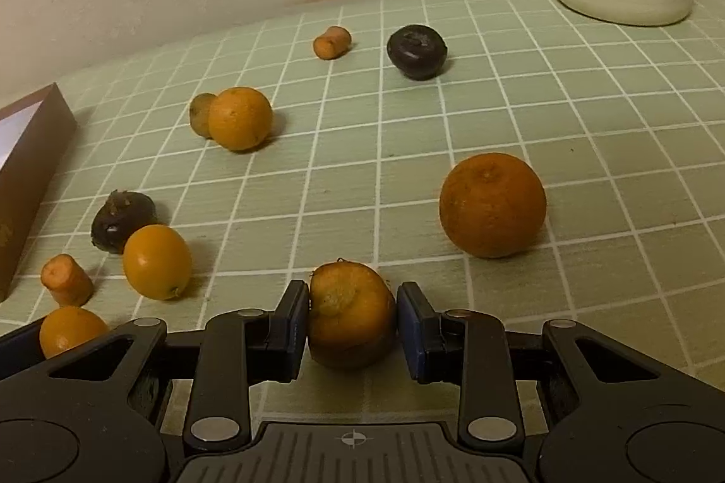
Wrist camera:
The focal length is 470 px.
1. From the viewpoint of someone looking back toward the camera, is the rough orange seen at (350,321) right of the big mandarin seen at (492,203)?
Yes.
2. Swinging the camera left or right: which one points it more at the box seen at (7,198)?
Left.
